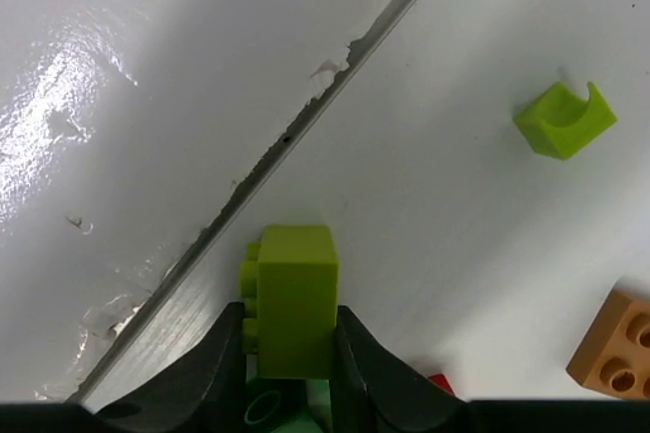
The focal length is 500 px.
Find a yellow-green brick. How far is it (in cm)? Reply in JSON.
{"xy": [290, 270], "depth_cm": 11.6}
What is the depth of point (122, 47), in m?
0.12
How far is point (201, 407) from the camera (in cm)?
7.5
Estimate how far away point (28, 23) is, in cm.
11.9
